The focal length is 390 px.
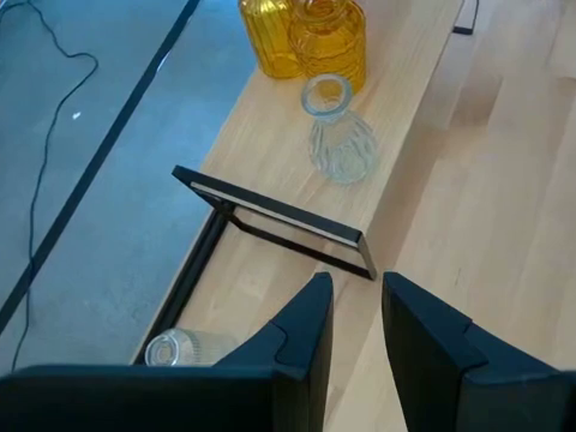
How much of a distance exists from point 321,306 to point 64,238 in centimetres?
189.8

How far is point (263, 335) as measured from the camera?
69 millimetres

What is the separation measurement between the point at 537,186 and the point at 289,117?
318 mm

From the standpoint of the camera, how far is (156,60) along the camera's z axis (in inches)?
77.35

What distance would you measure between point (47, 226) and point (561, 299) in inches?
75.58

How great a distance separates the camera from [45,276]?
5.494 feet

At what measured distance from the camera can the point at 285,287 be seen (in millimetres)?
507

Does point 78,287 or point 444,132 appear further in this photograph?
point 78,287

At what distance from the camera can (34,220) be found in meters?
1.804

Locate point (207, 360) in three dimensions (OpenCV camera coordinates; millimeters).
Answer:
(-85, 154, 418)

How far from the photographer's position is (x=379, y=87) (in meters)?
0.401

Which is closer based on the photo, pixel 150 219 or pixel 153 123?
pixel 150 219

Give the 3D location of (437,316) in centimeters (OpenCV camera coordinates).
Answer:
(3.0, 2.0, 7.5)

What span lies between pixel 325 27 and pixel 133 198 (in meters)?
1.514

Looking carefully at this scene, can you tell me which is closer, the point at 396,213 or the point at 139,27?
the point at 396,213

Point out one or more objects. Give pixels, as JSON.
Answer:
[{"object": "clear ribbed vase", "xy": [340, 136]}]

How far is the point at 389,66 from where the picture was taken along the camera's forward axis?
407 mm

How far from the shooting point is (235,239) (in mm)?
550
